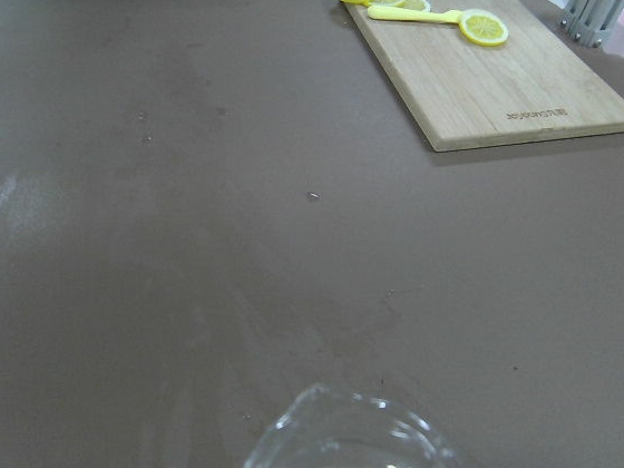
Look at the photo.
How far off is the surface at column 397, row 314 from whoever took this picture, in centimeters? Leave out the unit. 38.1
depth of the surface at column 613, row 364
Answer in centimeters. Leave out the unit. 37.1
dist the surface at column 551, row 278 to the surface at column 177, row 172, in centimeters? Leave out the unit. 32.7
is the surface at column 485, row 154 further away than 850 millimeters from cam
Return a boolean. False
